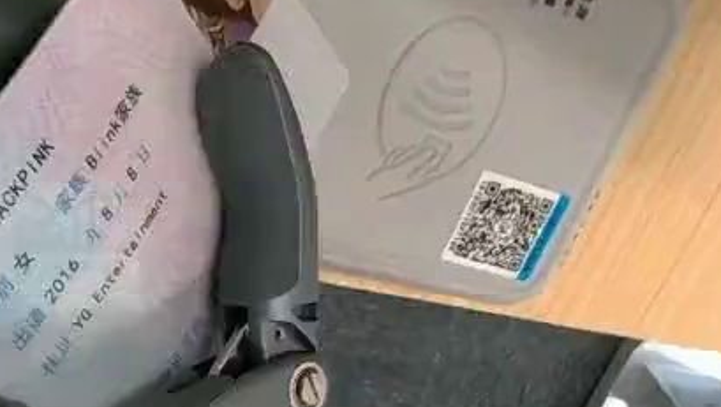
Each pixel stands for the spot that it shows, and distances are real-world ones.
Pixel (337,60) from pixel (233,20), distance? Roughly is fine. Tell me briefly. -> That's roughly 3 cm.
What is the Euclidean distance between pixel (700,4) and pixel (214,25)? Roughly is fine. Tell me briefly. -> Straight line: 14 cm.
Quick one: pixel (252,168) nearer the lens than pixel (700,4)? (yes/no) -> yes
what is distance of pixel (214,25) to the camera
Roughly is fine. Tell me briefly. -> Depth: 13 cm.
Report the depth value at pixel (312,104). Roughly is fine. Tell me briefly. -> The depth is 15 cm.
